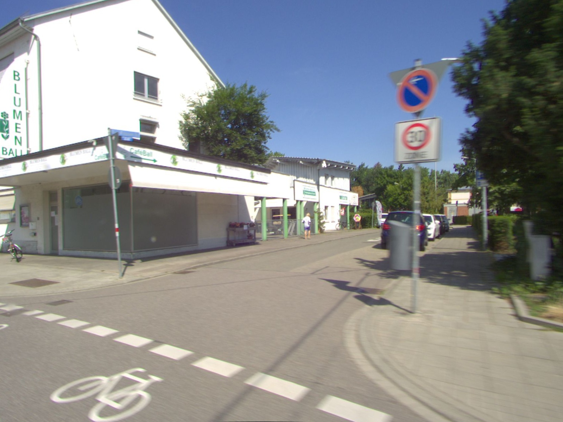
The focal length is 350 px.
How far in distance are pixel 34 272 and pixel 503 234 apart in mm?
11680

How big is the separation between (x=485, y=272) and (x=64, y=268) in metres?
11.2

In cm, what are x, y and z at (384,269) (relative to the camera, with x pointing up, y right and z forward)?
(-156, 282, 971)

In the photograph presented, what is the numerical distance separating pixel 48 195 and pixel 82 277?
27.1 ft

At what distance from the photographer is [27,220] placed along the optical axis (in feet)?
50.2

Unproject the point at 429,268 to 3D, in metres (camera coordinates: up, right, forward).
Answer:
(-1.39, 3.72, 8.94)

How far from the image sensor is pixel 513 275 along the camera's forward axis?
5.85 meters

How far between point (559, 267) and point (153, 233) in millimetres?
12287

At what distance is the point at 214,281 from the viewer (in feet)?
26.5

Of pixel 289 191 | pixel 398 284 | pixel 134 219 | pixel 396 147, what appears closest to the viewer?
pixel 396 147

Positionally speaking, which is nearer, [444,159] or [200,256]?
[444,159]

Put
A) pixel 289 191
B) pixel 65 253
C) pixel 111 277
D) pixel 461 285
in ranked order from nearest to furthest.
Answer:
pixel 461 285, pixel 111 277, pixel 65 253, pixel 289 191

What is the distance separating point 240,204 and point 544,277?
14.9 m

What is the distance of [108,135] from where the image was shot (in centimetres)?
922

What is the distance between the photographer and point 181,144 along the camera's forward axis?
21363 mm

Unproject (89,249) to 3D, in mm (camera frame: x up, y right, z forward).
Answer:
(-1442, -7473, 12961)

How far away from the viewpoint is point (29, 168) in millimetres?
11129

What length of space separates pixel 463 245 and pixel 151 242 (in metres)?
12.6

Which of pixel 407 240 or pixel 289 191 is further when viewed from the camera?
pixel 289 191

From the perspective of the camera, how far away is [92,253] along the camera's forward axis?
42.7 feet

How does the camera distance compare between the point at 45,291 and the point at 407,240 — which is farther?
the point at 407,240

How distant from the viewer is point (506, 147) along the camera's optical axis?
18.8 feet

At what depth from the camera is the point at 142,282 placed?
8.21 m
